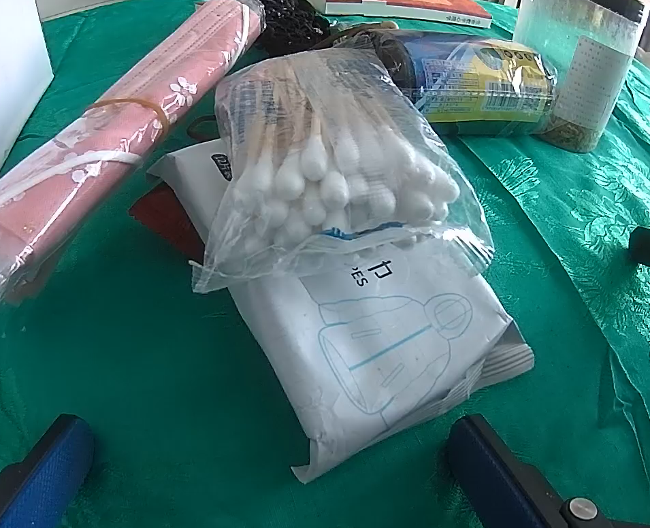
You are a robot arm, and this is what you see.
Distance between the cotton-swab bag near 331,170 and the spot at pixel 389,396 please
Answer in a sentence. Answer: The 3D distance between the cotton-swab bag near 331,170 and the spot at pixel 389,396 comes to 5.5 cm.
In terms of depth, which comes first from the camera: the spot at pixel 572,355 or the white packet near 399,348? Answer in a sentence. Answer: Between the spot at pixel 572,355 and the white packet near 399,348, the one closer to the camera is the white packet near 399,348.
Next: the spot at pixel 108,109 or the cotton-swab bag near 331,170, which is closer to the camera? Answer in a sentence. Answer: Looking at the spot at pixel 108,109 and the cotton-swab bag near 331,170, what sits nearer the lens is the cotton-swab bag near 331,170.
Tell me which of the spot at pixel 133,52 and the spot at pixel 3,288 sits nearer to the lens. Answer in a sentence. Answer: Of the spot at pixel 133,52 and the spot at pixel 3,288, the shallower in depth is the spot at pixel 3,288.
